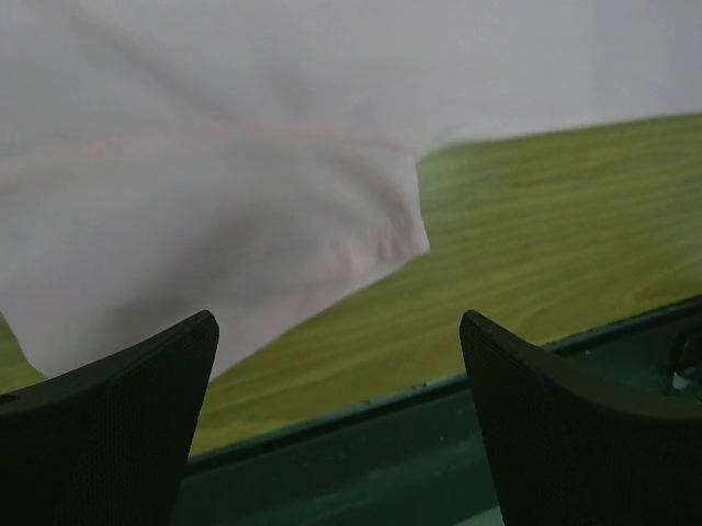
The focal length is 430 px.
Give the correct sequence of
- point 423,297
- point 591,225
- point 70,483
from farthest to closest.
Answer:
point 591,225 → point 423,297 → point 70,483

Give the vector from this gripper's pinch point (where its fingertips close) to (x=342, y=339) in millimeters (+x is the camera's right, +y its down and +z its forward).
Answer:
(1, 17, 69)

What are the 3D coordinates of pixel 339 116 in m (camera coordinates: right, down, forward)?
(-0.006, -0.062, 0.174)

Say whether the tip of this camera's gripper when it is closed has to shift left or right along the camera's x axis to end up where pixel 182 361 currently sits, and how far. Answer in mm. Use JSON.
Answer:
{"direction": "left", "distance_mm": 42}

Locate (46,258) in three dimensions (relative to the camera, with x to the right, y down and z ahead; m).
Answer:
(-0.111, -0.004, 0.154)

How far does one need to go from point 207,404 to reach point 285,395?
38 mm

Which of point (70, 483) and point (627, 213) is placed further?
point (627, 213)

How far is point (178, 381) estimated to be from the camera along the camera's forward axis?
0.387 feet

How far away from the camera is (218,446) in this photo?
215 millimetres

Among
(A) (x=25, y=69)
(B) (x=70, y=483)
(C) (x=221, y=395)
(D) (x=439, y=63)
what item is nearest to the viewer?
(B) (x=70, y=483)

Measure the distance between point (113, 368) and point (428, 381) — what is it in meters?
0.191

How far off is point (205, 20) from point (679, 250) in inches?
12.78

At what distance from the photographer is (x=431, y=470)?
0.934 ft

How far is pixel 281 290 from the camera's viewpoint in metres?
0.194

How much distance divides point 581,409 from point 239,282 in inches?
5.71

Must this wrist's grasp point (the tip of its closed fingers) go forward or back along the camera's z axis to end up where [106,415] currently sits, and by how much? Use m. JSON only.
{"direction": "back", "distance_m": 0.064}

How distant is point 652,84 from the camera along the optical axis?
0.756 feet

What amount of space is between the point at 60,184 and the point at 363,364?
157 millimetres

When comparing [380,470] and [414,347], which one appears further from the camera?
[380,470]

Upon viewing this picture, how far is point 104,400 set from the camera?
8.4 cm

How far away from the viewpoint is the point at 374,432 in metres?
0.252

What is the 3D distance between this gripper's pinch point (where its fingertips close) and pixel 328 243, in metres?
0.054

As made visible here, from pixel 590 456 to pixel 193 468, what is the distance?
203 mm

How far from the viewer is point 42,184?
14.5 cm

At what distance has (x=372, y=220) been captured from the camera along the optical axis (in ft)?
0.648

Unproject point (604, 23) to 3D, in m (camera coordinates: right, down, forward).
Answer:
(0.121, -0.118, 0.205)

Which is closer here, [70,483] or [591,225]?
[70,483]
